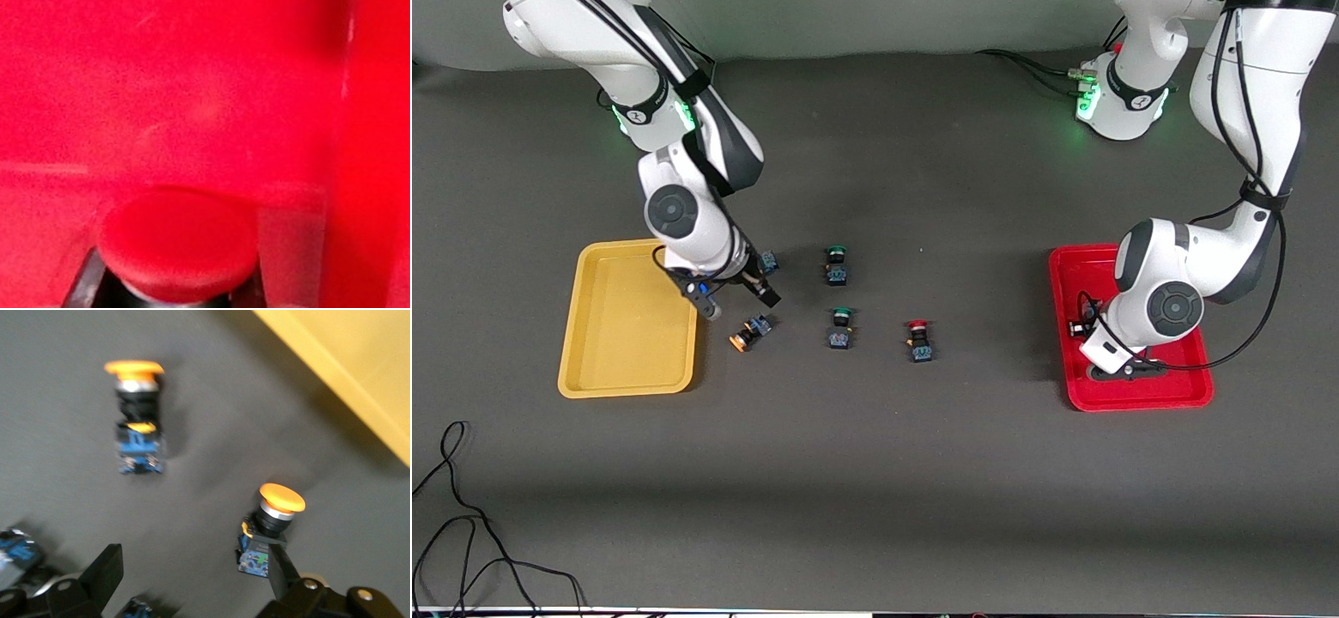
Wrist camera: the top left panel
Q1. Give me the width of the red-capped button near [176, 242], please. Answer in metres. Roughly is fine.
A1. 0.04 metres.

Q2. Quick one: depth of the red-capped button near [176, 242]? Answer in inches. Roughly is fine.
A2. 5 inches.

